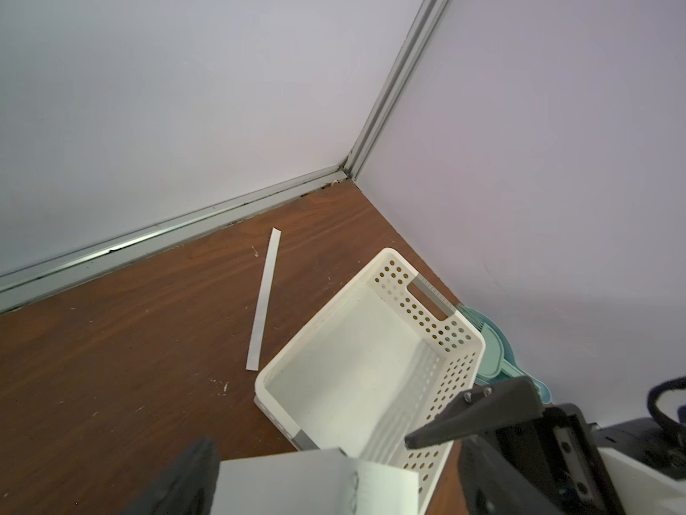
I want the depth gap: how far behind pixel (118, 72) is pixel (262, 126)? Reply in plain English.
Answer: 16.9 cm farther.
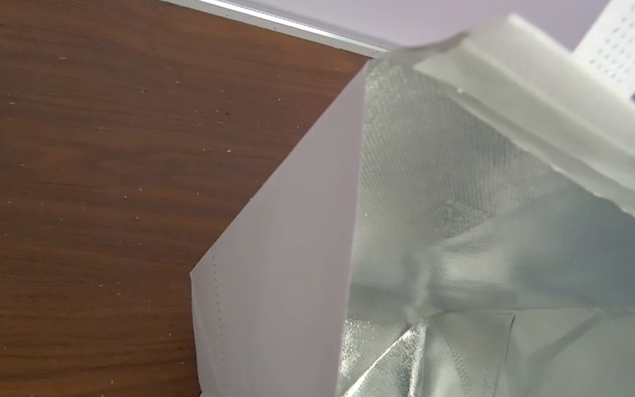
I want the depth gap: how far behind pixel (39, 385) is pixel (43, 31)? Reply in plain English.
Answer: 10.1 cm farther.
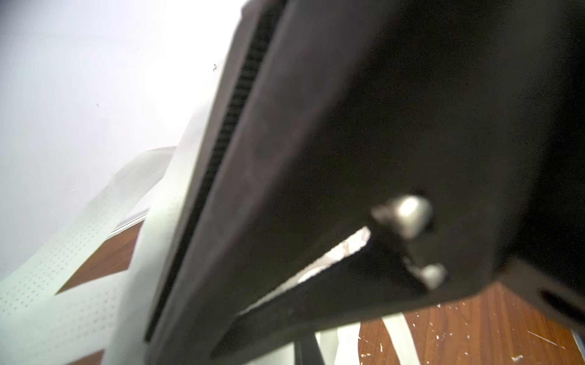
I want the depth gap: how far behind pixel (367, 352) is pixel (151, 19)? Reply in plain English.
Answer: 10.4 cm farther.
